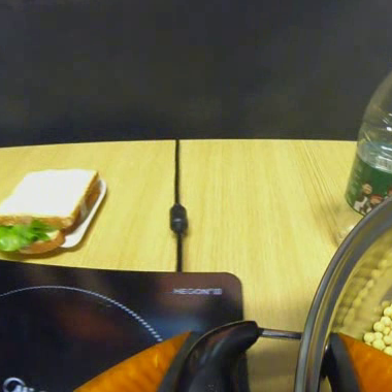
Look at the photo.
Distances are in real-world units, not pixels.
the point at [60, 200] to the point at [11, 209] dist ... 2.4 cm
depth of the sandwich plate at [43, 201] ... 14.2 cm
the point at [45, 248] depth value ... 13.1 cm
proximity winner the point at [11, 209] vs the point at [115, 384] ... the point at [115, 384]
